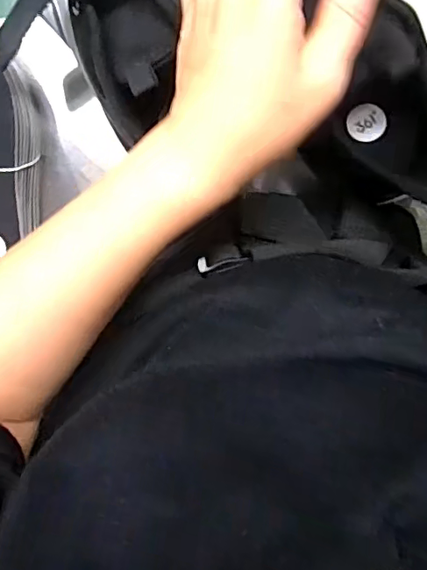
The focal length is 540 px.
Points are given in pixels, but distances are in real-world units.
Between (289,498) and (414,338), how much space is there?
0.100 m

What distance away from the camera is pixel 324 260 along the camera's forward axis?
0.958 feet

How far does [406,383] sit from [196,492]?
0.090 metres

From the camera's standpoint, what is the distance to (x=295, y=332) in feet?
0.820

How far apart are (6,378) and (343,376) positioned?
0.144 meters

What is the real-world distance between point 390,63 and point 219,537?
0.745ft

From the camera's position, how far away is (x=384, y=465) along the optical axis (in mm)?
191

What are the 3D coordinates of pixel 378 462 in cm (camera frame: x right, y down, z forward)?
(5.0, 5.3, 19.2)

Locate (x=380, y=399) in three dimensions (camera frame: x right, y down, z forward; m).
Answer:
(0.057, 0.037, 0.213)

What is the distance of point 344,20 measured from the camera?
20.7cm

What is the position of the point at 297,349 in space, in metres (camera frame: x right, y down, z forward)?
(0.033, 0.024, 0.241)

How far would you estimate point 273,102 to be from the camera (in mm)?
207

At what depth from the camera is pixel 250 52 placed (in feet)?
0.656

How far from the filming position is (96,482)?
185 mm

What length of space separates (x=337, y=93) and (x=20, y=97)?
0.781ft

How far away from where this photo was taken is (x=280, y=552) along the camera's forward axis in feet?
0.564

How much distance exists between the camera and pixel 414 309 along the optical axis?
27.2 centimetres
